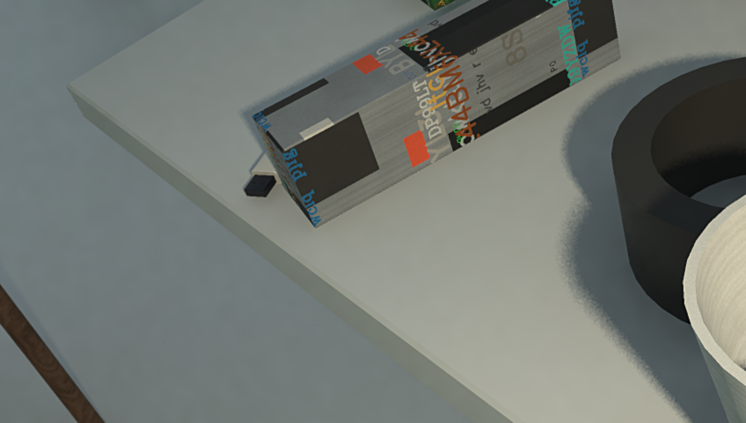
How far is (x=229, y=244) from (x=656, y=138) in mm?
1302

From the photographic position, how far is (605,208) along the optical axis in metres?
0.404

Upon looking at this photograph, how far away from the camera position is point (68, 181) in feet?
6.315

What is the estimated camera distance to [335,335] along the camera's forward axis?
1375 millimetres

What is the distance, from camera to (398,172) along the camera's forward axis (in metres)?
0.456

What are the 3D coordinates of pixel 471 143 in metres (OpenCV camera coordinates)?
(0.048, -0.033, 0.466)

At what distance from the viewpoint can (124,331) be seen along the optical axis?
1520mm

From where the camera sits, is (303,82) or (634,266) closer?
(634,266)

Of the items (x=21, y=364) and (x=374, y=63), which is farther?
(x=21, y=364)

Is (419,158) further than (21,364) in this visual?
No

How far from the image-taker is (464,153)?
461 mm

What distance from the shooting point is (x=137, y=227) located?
1729mm

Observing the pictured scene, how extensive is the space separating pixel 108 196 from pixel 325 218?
1.472 meters

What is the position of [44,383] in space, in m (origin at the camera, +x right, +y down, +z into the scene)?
(-0.508, 0.266, 1.482)

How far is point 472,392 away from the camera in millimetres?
354

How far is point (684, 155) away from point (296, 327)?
1.076m

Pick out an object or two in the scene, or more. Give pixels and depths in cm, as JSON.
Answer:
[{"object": "box", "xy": [429, 96], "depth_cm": 44.3}]

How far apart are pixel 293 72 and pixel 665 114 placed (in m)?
0.266
